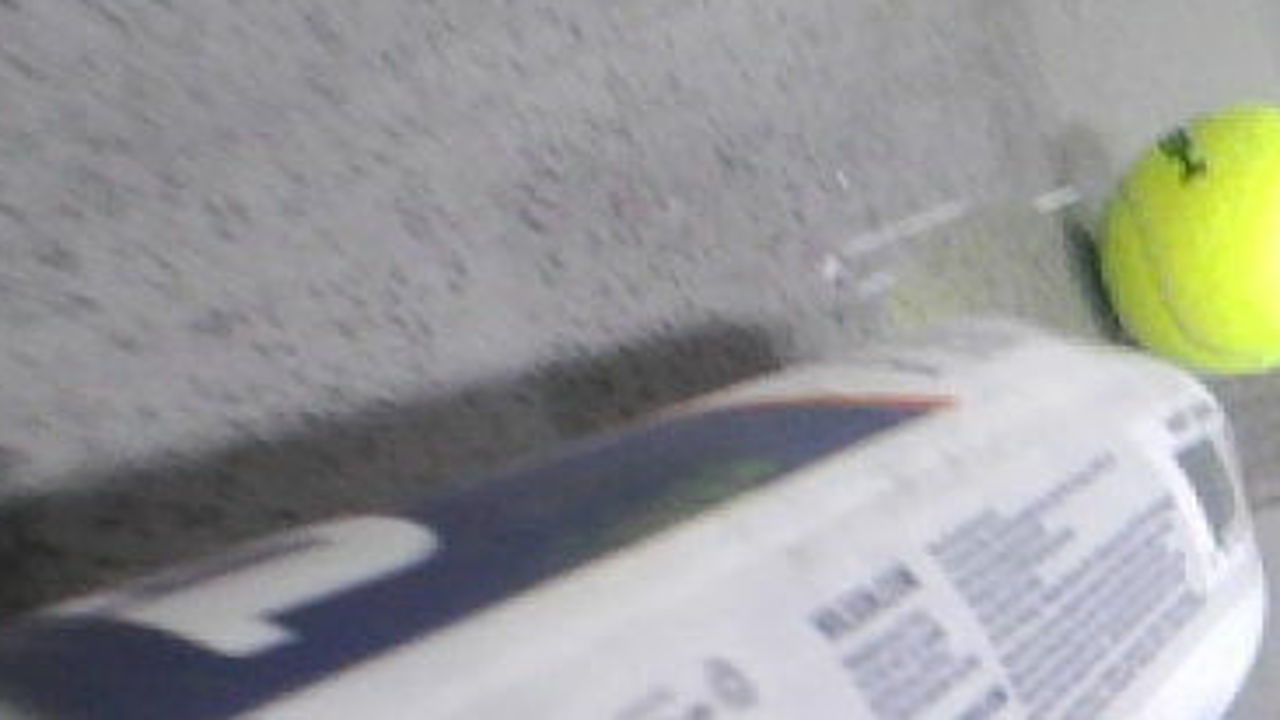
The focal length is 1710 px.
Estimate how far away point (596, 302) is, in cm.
24.9
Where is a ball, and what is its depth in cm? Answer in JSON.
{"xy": [1243, 218], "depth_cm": 39.5}
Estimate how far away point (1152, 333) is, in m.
0.421
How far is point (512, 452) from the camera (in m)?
0.225
